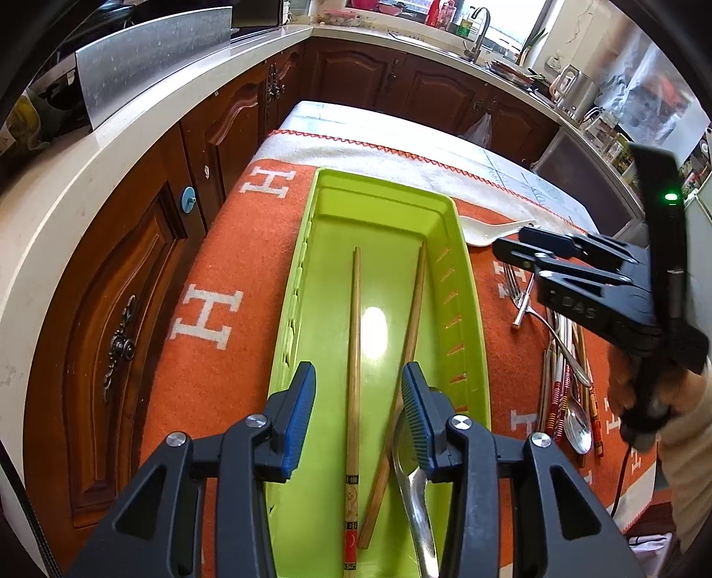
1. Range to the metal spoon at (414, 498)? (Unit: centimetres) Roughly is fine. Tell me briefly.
13 centimeters.
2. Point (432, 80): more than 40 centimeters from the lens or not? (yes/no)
Yes
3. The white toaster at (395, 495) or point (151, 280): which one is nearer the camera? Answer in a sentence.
I can't see the white toaster here.
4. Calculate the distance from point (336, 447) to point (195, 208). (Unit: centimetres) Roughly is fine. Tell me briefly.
approx 36 centimeters
